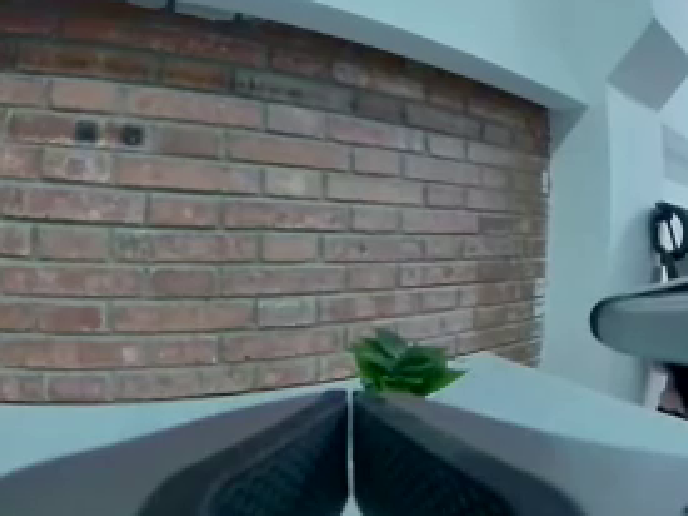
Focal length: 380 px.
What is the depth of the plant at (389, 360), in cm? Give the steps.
True size ≈ 14.4 cm
Opposite edges: (352, 356), (457, 368)
Apparent size = √((457 - 352)² + (368 - 356)²) = 106 px
Distance from the camera = focal length · true size / apparent size = 380 · 14.4 / 106 = 51.6 cm
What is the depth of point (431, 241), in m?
0.829
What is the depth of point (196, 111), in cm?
59.9
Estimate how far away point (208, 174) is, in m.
0.608
